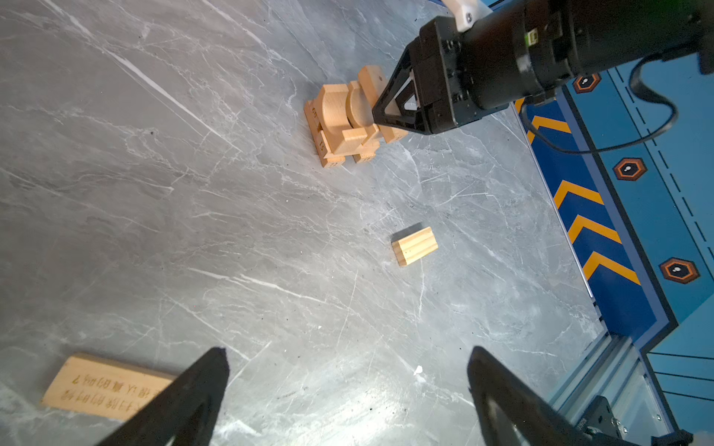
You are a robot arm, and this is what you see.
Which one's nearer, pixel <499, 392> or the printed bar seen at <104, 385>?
Pixel <499, 392>.
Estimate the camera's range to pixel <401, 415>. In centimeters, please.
Approx. 26 cm.
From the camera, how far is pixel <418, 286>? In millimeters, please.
Approx. 313 mm.
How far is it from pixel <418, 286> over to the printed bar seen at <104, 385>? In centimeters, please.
Approx. 29 cm.
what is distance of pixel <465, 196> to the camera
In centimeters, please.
Approx. 41 cm.
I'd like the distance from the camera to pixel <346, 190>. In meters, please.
Approx. 0.30 m.
